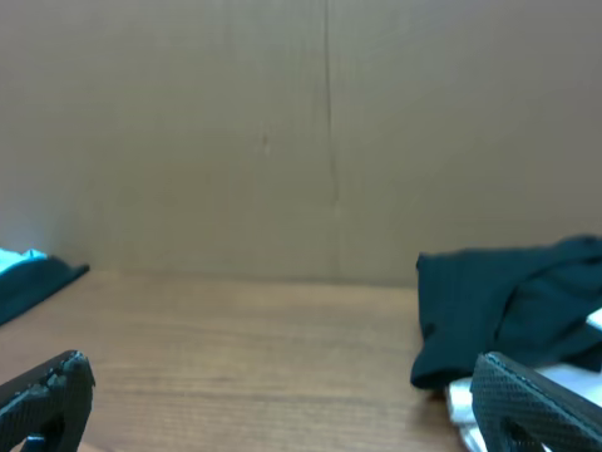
Could you estimate how far point (136, 327) is from the camera? (in inches) Roughly is fine. Answer: about 24 in
quick check: point (475, 319) or point (230, 352) closer to cam? Answer: point (475, 319)
how far away is point (443, 352) from point (230, 352)
(in inches) Roughly is fine. Answer: about 11 in
